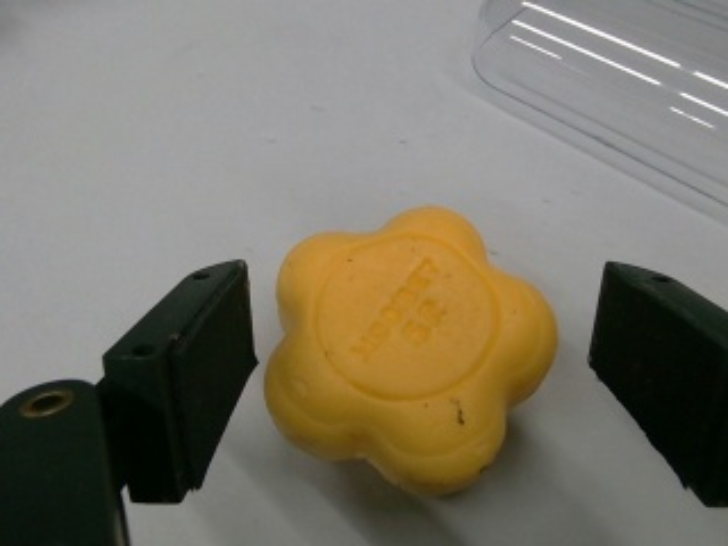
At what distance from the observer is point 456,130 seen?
6.87 inches

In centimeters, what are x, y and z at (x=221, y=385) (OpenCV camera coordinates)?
(-2.3, 1.8, 8.1)

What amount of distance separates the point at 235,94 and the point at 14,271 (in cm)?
9.8

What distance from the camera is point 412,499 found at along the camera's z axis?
0.116 m

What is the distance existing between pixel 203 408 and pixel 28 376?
94 mm

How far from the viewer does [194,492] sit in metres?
0.120

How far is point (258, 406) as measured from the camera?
0.426 feet

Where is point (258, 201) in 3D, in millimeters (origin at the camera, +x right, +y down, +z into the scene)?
(-35, -24, 164)

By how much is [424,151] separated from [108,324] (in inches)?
4.48

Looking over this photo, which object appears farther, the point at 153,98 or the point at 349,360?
the point at 153,98

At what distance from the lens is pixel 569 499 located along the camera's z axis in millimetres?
113

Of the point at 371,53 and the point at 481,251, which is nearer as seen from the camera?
the point at 481,251

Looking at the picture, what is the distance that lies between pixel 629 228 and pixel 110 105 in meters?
0.192

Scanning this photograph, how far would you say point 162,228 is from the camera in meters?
0.161

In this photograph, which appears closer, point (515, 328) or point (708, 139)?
point (515, 328)

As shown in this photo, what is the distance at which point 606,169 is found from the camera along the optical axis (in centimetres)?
16.1

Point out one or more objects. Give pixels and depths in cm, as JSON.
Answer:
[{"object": "flower-shaped yellow soap", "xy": [415, 342], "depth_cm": 9.9}]

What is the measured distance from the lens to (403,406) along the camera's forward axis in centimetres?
9.4
